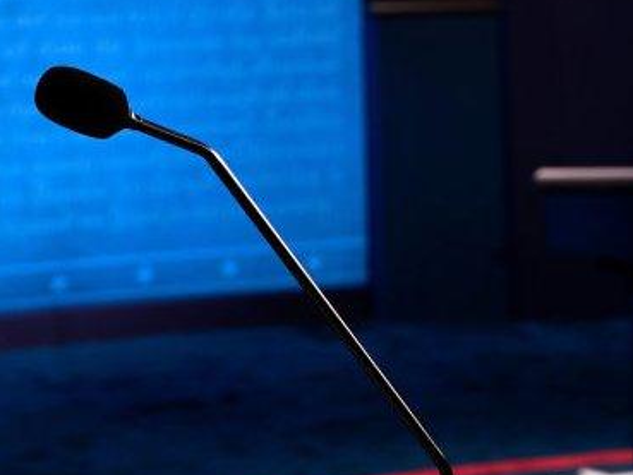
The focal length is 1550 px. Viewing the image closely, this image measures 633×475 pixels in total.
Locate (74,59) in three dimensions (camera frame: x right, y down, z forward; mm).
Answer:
(-985, -727, 6243)

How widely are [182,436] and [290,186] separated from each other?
83.1 inches

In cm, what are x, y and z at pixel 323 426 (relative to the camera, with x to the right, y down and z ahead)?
(2, 60, 498)

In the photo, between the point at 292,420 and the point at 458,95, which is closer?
the point at 292,420

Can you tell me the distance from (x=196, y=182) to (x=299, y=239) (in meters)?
0.54

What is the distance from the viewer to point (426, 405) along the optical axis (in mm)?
5259

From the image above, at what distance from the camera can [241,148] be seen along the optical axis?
6.64m

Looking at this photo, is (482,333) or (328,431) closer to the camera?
(328,431)

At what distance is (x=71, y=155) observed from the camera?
6339 millimetres

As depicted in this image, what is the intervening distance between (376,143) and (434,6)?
0.64 meters

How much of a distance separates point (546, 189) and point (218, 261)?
3.69 m

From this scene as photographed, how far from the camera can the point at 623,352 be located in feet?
20.2

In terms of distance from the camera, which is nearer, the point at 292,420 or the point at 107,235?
the point at 292,420

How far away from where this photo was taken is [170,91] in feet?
21.3

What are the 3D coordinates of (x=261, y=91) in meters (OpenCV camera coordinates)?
(-0.24, -0.63, 6.68)

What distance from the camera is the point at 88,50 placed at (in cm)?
632

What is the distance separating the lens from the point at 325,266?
687 centimetres

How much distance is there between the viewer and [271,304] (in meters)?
6.79

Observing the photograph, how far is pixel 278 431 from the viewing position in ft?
16.1

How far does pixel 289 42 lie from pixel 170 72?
57 cm

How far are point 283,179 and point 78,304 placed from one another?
1.05 meters
